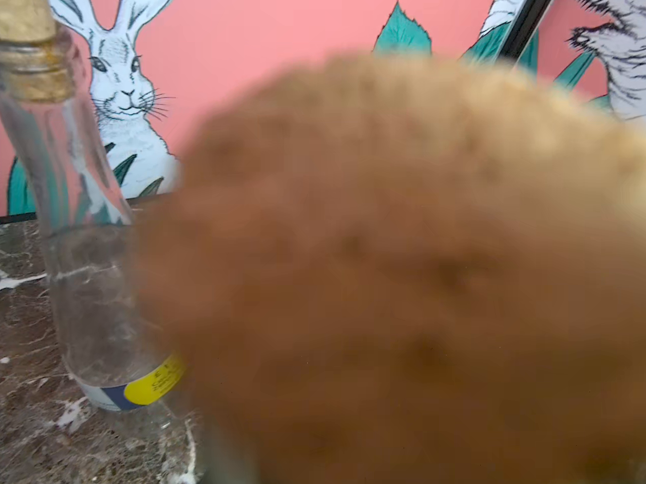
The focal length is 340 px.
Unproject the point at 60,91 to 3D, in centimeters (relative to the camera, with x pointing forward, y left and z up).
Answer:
(13.0, 9.0, 4.9)

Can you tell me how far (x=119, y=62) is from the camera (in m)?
0.417

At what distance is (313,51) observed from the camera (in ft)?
1.656

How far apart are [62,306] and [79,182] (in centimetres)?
8.0

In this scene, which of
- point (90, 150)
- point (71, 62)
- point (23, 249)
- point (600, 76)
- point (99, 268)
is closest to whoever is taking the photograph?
point (71, 62)

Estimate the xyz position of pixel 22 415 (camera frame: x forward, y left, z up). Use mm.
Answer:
(336, 260, -143)

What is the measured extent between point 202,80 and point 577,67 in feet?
2.056

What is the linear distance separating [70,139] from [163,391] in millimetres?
194

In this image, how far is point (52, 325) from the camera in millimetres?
388

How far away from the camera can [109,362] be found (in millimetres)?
229

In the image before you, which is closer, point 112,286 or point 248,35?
point 112,286

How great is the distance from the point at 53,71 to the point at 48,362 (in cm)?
33.7

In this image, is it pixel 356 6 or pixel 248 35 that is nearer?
pixel 248 35

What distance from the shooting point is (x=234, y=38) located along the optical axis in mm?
448

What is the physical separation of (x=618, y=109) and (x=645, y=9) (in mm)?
136

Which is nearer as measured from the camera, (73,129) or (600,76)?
(73,129)

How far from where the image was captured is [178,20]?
41.1cm

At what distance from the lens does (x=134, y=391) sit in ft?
0.825

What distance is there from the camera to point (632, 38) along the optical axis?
481 mm

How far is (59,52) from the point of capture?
12.4 cm

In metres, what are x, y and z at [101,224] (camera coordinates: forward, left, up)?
(0.176, 0.103, 0.008)

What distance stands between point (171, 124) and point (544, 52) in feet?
2.190

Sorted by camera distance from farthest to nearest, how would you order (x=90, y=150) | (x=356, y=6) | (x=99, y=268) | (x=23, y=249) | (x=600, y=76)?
(x=600, y=76), (x=356, y=6), (x=23, y=249), (x=99, y=268), (x=90, y=150)
